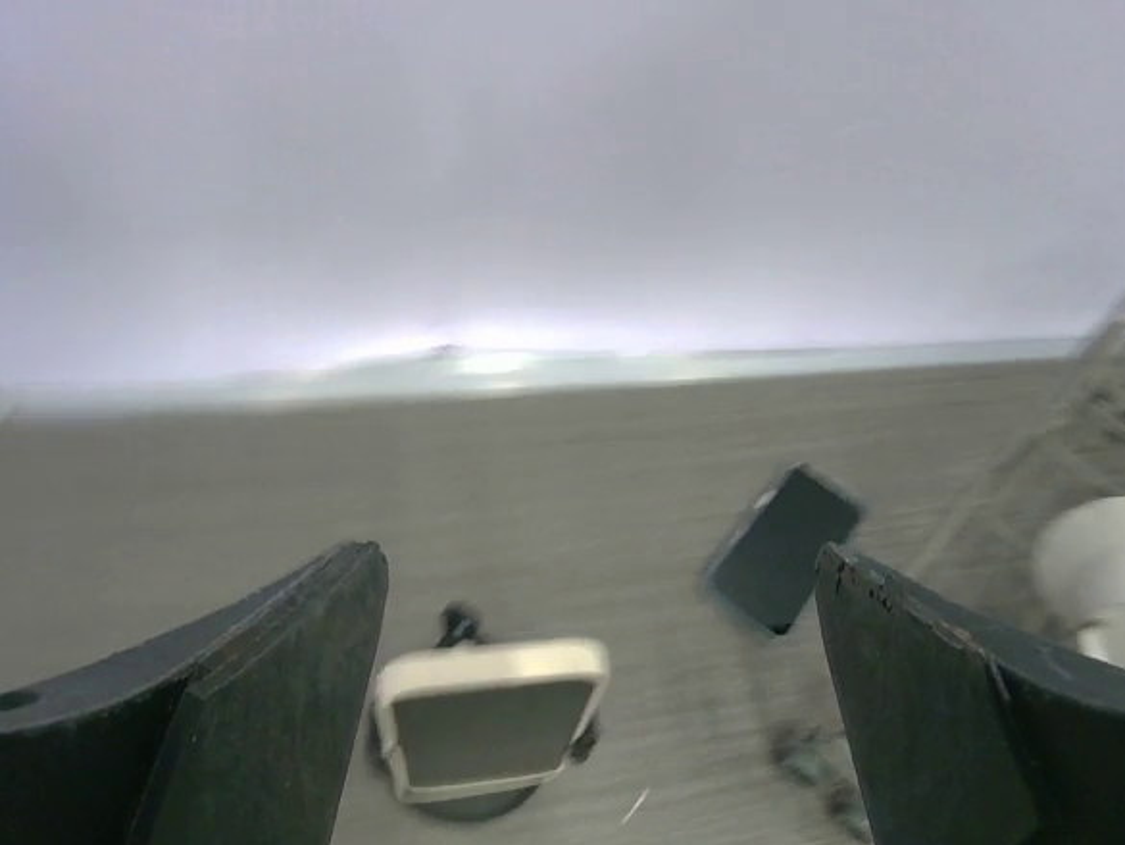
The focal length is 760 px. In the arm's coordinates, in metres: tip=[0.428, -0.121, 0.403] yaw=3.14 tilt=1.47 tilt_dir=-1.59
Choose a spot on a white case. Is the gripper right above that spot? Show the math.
White case: at (491, 716)
Where the gripper would land: (521, 836)
Offset right in the picture ~ -0.020 m
Offset up in the picture ~ 0.007 m
Picture right, in the arm's axes = (cos(yaw), sin(yaw)) = (cos(3.14), sin(3.14)) = (-1.000, 0.002)
Picture up, in the arm's axes = (-sin(yaw), cos(yaw)) = (-0.002, -1.000)
Move = offset right * picture right + offset up * picture up = -0.020 * (-1.000, 0.002) + 0.007 * (-0.002, -1.000) = (0.020, -0.007) m
Goal = tip + move = (0.428, -0.121) + (0.020, -0.007) = (0.448, -0.128) m
Length of the move = sqrt(0.020**2 + (-0.007)**2) = 0.021 m
Lined up (within 0.02 m)? 0.021 >= 0.02, so no
